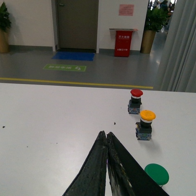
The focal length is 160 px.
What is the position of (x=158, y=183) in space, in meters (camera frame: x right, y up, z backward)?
(0.090, -0.128, -0.243)

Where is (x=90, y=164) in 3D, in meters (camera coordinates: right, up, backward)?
(-0.003, -0.029, -0.070)

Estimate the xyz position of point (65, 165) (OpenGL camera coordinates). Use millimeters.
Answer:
(-70, -147, -349)

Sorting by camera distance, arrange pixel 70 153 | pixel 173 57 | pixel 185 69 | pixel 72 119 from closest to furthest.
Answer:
pixel 70 153, pixel 72 119, pixel 185 69, pixel 173 57

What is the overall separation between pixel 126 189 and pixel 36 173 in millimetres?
324

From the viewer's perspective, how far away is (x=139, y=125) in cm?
41.7

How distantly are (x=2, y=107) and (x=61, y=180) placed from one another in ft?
1.141

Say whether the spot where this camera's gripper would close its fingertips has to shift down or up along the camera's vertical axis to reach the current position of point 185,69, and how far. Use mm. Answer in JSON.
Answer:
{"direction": "up", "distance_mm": 236}

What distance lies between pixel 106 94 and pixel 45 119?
0.823ft

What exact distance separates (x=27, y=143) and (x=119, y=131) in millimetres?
243

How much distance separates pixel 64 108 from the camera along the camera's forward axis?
0.533 metres

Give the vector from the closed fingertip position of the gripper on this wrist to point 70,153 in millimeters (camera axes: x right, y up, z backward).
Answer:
(-68, -107, -275)

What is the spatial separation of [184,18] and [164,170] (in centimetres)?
128.1

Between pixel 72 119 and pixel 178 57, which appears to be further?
pixel 178 57

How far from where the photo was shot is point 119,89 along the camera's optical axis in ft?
2.149

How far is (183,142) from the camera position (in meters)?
0.428

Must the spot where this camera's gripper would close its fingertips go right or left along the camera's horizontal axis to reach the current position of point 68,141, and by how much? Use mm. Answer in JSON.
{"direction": "left", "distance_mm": 77}

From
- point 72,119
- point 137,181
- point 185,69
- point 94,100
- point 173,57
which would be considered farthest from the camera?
point 173,57

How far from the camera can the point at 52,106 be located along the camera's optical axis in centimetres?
54.4

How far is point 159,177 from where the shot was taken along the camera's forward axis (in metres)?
0.251

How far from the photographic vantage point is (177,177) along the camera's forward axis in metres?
0.342

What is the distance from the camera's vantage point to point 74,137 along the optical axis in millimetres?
421

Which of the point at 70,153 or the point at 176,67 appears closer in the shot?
the point at 70,153

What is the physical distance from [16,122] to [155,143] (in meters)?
0.393

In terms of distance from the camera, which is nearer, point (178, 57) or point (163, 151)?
point (163, 151)

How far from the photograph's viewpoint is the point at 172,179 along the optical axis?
0.337 m

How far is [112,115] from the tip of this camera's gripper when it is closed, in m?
0.416
